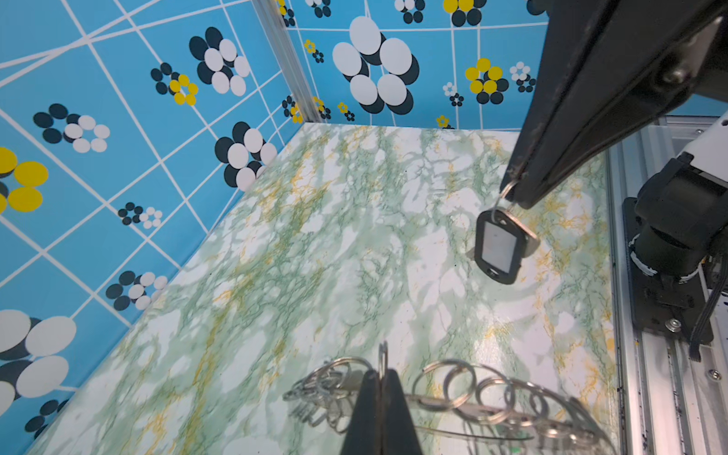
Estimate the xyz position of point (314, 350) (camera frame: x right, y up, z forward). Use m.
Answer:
(-0.068, -0.162, 0.452)

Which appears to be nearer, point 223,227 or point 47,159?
point 47,159

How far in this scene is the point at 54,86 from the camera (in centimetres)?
45.0

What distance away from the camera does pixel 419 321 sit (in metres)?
0.437

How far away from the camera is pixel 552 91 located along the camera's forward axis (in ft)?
0.335

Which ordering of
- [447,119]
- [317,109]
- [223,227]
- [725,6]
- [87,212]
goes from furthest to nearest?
1. [317,109]
2. [447,119]
3. [223,227]
4. [87,212]
5. [725,6]

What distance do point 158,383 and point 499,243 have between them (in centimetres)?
54.5

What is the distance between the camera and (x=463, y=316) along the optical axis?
425mm

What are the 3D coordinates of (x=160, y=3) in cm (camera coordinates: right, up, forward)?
(-35.6, 36.7, 53.5)

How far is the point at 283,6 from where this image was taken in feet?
2.298

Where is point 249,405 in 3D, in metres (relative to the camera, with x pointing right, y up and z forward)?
(-0.149, -0.219, 0.431)

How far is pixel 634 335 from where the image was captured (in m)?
0.358

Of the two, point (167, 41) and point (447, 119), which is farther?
point (447, 119)

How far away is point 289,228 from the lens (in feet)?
2.025

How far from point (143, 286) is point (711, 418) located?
81.6 cm

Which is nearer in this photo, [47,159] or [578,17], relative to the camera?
[578,17]

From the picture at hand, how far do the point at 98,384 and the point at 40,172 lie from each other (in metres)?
0.307

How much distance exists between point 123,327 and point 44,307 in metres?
0.119

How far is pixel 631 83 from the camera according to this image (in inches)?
3.53

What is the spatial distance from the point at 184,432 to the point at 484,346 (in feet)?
1.330

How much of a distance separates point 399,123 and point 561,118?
746mm

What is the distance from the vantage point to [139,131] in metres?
0.551

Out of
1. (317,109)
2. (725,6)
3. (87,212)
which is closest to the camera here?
(725,6)
